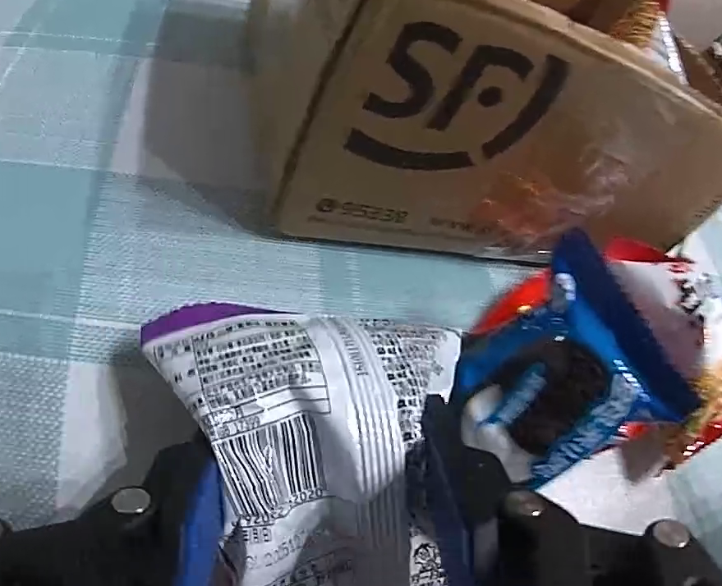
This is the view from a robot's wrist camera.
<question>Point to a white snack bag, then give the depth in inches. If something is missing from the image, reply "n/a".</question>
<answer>(308,433), 4 inches</answer>
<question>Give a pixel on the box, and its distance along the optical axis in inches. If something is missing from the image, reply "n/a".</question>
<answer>(472,123), 6 inches</answer>
